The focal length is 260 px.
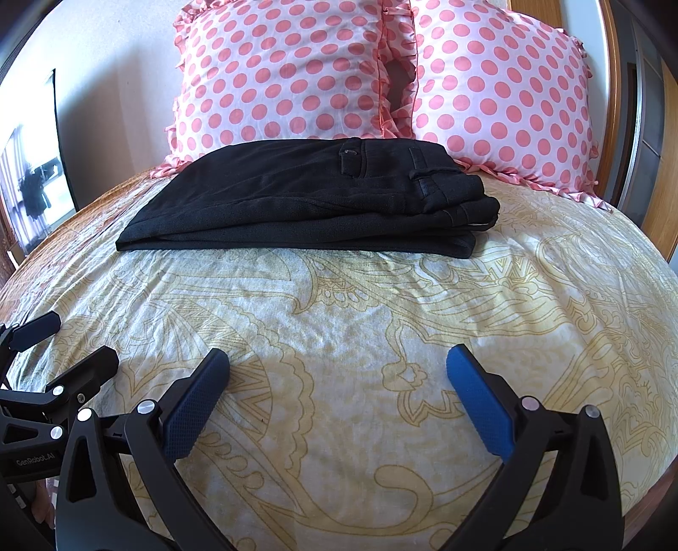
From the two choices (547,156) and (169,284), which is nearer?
(169,284)

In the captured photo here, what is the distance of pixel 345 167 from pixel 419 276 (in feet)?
0.43

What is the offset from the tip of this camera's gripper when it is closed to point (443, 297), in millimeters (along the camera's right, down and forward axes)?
(62, -24, 17)

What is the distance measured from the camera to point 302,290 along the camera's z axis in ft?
0.50

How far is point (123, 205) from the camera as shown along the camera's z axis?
0.32 metres

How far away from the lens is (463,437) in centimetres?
8.3

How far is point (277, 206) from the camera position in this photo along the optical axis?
168 mm

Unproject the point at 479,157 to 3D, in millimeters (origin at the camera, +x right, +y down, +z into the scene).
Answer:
(229, -193, 348)

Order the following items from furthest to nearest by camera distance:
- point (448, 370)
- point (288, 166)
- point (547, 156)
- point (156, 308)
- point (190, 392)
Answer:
point (547, 156)
point (288, 166)
point (156, 308)
point (448, 370)
point (190, 392)

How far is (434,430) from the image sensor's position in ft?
0.29

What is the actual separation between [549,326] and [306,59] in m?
0.47

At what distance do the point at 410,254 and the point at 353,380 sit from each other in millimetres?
107

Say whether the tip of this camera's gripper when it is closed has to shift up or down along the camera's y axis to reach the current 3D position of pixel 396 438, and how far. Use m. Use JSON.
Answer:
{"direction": "down", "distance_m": 0.027}

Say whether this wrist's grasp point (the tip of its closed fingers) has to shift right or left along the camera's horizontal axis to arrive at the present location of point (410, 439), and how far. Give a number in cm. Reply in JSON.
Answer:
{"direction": "right", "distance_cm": 2.7}

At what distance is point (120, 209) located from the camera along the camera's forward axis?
1.005ft

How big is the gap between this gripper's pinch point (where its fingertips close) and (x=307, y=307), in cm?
2.9

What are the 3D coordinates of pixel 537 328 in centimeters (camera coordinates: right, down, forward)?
(11.8, 3.1, 12.0)

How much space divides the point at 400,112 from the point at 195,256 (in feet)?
1.40

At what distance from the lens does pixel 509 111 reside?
284mm

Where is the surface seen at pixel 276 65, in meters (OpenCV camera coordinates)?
(-0.105, -0.354, 0.327)

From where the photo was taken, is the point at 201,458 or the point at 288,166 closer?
the point at 201,458

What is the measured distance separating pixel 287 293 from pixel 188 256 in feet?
0.33

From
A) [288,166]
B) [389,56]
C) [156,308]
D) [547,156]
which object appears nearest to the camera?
[156,308]

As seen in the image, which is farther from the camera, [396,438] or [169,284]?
[169,284]

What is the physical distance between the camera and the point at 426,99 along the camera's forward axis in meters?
0.35

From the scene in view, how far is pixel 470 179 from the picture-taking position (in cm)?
17.4

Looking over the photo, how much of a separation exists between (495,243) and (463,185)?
5.4 centimetres
